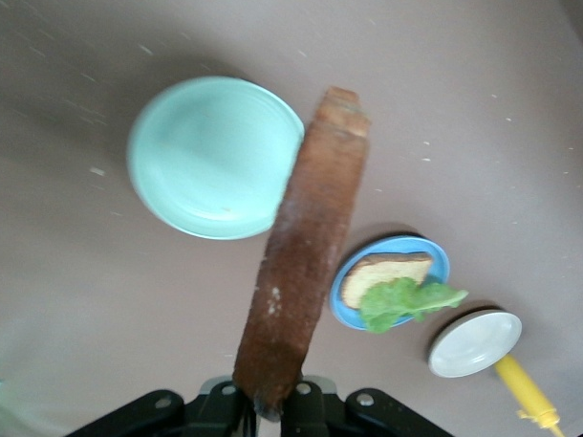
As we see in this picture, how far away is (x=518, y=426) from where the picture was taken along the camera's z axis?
1.115 meters

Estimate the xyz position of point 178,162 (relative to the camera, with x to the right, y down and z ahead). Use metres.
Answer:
(-0.131, -0.065, 0.430)

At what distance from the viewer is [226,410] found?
105mm

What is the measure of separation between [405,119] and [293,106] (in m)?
0.147

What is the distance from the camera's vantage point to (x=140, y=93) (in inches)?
15.25

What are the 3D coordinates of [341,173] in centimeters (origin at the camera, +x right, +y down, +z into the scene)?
(1.2, -1.1, 8.9)

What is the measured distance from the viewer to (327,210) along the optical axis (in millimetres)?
88

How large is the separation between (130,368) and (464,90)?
2.144 ft

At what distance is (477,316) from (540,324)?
0.715 ft

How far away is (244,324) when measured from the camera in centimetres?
61.3

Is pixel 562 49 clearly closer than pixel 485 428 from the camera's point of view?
Yes

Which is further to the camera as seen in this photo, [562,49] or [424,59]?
[562,49]

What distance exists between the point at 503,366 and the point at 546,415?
11.3cm

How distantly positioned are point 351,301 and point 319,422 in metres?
0.531

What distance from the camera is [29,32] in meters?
0.340

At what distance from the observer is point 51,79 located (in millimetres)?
364

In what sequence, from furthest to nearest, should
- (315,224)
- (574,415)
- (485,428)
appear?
(574,415) → (485,428) → (315,224)

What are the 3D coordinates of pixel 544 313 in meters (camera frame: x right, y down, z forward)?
(0.547, 0.205, 0.785)

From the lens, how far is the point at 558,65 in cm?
46.9

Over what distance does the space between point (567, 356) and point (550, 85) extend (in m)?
0.772

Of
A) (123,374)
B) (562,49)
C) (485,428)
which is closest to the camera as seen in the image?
(562,49)

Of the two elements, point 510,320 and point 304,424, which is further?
point 510,320

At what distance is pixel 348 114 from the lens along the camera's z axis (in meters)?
0.092
